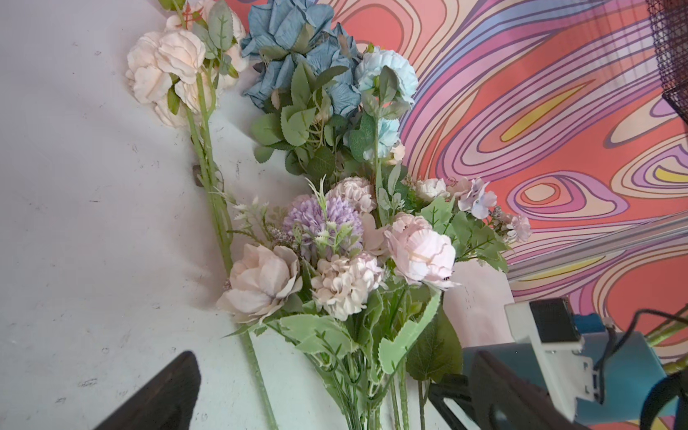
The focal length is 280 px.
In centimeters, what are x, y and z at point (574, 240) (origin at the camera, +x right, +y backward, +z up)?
(61.1, -76.5, -6.3)

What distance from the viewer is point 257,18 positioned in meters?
0.258

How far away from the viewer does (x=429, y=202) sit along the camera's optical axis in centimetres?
39.9

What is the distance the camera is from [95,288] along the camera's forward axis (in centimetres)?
16.6

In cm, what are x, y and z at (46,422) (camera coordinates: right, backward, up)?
(-14.8, -13.5, -9.6)

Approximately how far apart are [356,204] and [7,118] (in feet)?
0.795

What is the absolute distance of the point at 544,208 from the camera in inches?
26.90

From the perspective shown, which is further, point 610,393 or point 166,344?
point 610,393

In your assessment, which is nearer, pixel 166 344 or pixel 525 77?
pixel 166 344

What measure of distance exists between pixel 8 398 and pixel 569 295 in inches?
38.87

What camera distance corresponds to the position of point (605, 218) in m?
0.699

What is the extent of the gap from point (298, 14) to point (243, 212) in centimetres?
18.5

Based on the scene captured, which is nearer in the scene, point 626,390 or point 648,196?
point 626,390

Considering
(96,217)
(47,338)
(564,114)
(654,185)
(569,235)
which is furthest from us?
(569,235)

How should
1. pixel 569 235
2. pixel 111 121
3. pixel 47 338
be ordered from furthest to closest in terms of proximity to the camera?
pixel 569 235
pixel 111 121
pixel 47 338

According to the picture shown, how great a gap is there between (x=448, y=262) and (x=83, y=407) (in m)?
0.227

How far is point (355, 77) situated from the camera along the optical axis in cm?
32.7

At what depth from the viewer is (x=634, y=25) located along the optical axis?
0.404 metres

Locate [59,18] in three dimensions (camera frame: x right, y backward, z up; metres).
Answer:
(-0.226, -0.209, 0.145)

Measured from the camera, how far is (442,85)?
47.2cm

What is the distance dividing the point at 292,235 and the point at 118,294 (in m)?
0.115

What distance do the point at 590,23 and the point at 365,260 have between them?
48.6 cm

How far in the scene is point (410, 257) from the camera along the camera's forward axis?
7.24 inches
